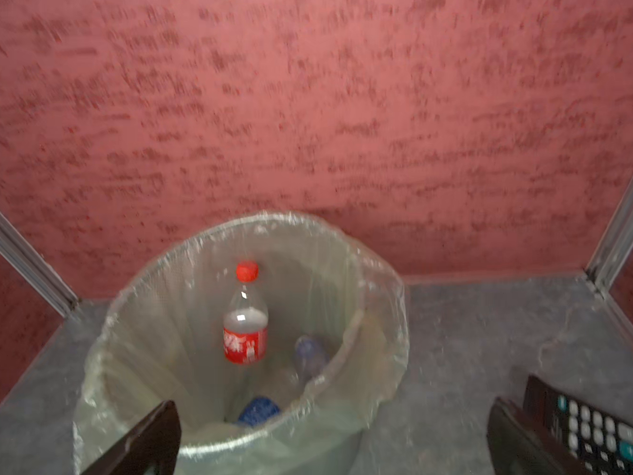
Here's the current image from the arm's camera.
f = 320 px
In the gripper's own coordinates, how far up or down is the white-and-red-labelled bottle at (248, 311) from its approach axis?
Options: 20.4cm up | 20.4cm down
20.4cm down
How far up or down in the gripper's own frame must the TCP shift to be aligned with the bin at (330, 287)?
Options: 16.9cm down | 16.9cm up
16.9cm down
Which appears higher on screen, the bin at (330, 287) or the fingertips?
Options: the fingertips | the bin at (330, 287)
the bin at (330, 287)
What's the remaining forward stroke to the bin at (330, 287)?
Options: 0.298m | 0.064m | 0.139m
0.298m
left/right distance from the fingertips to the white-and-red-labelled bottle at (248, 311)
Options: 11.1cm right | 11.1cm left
11.1cm left
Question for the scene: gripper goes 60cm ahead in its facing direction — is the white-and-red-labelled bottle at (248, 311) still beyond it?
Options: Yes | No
No
